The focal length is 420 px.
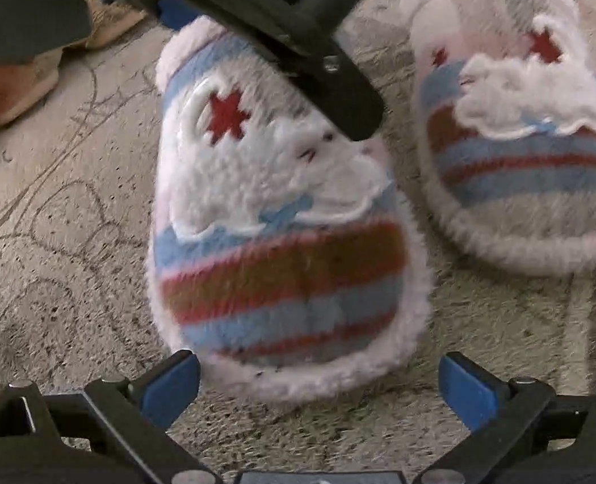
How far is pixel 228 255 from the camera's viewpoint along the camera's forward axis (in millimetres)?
142

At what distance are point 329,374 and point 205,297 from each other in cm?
5.1

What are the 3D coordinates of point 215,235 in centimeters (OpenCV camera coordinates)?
(-2.8, -0.2, 14.4)

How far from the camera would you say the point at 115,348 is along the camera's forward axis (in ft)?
0.64

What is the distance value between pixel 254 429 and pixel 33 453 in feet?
0.40

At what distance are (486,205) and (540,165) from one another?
31 mm

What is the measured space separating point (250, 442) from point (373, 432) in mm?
52

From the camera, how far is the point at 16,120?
1.093 feet

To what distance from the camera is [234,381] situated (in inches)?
5.64

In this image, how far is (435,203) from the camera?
0.19 metres

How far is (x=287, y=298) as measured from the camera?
0.14 m

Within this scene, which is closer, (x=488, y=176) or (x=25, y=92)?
(x=488, y=176)

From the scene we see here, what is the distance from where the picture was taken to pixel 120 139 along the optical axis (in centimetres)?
27.8

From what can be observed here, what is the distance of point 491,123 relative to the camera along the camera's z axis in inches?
6.59

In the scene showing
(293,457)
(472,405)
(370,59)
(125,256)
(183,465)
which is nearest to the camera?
(183,465)

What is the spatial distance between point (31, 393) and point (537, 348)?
0.19 metres

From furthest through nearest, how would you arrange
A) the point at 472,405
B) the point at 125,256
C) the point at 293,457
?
the point at 125,256 > the point at 293,457 > the point at 472,405

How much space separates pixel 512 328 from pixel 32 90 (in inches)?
16.38

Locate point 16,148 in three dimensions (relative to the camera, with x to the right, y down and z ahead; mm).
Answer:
(-249, -85, 307)

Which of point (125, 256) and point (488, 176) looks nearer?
point (488, 176)

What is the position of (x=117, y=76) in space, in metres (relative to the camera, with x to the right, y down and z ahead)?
(-0.160, -0.146, 0.329)

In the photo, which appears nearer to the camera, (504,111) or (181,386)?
(181,386)

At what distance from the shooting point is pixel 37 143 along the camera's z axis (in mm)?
302
